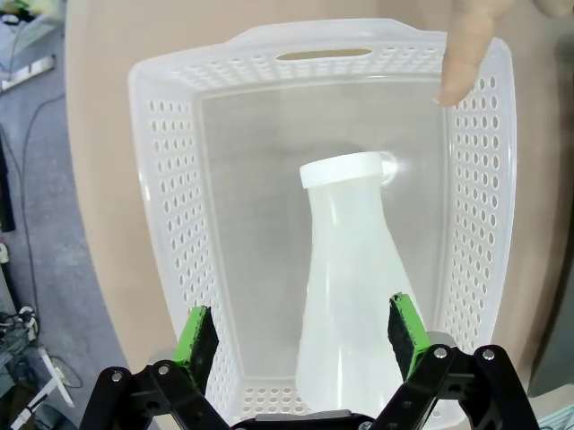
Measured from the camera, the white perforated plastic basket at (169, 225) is 0.18 meters away.
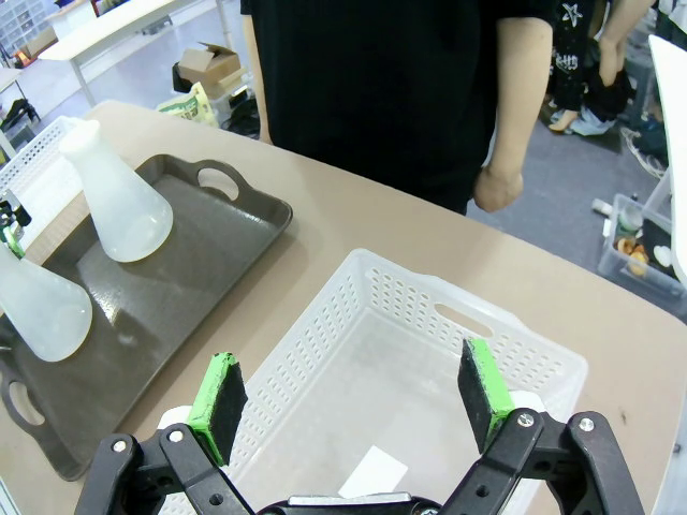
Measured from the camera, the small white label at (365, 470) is 0.29 meters away.
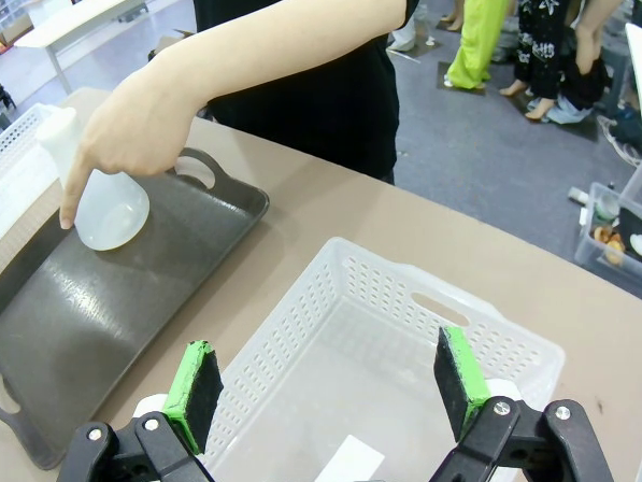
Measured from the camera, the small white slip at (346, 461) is 0.29 meters away.
